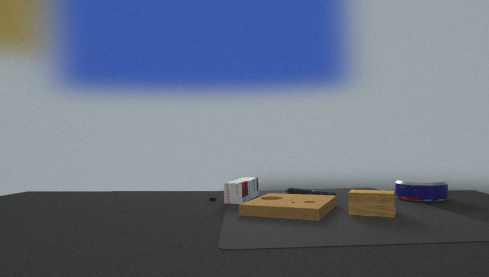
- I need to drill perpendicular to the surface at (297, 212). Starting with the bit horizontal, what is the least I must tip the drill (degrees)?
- 0 degrees
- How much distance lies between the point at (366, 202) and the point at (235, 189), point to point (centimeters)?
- 24 centimetres
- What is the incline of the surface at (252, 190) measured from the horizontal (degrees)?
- 90 degrees
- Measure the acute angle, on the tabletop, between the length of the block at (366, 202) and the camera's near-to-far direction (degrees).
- 65 degrees
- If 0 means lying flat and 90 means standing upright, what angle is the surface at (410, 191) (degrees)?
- 90 degrees
